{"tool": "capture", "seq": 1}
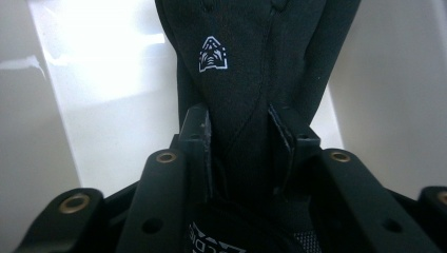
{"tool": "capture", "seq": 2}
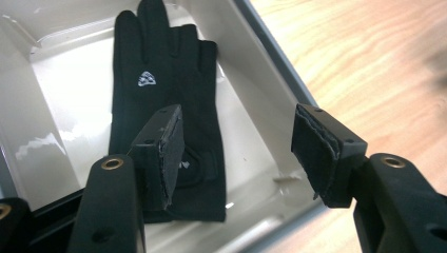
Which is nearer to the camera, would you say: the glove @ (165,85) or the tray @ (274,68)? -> The tray
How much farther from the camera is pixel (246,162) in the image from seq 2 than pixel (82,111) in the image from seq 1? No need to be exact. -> 98 millimeters
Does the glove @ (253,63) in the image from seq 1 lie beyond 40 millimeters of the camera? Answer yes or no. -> Yes
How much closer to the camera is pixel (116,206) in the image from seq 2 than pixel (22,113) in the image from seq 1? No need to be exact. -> 77 millimeters
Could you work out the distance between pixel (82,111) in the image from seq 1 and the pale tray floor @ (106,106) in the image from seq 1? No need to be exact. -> 14 millimeters
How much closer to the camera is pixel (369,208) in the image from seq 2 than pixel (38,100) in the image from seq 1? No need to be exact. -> 67 millimeters
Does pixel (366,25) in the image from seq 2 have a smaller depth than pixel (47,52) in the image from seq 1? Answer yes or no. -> No
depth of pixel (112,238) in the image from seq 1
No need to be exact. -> 62 millimeters
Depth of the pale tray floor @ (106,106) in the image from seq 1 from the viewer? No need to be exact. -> 142 millimeters
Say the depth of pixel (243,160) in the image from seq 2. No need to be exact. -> 237 millimeters
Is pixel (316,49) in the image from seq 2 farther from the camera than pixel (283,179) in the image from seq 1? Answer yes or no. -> Yes
